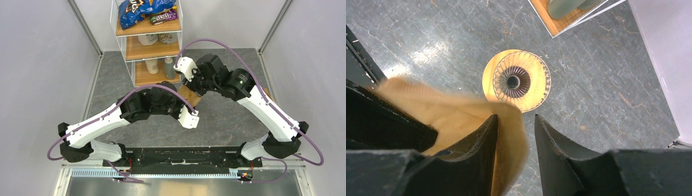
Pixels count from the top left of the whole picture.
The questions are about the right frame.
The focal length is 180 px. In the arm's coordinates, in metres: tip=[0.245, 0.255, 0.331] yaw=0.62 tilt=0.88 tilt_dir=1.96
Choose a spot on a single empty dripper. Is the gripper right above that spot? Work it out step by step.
Single empty dripper: at (517, 81)
Going straight down, the gripper lands at: (484, 100)
Offset right in the picture ~ 0.055 m
Offset up in the picture ~ 0.042 m
Picture right, in the arm's axes = (cos(yaw), sin(yaw)) = (cos(0.62), sin(0.62)) = (0.814, 0.581)
Picture up, in the arm's axes = (-sin(yaw), cos(yaw)) = (-0.581, 0.814)
Move = offset right * picture right + offset up * picture up = 0.055 * (0.814, 0.581) + 0.042 * (-0.581, 0.814) = (0.020, 0.066) m
Target = tip + move = (0.245, 0.255) + (0.020, 0.066) = (0.265, 0.321) m
Length of the move = sqrt(0.020**2 + 0.066**2) = 0.069 m
Lined up (within 0.02 m)? 0.069 >= 0.02, so no
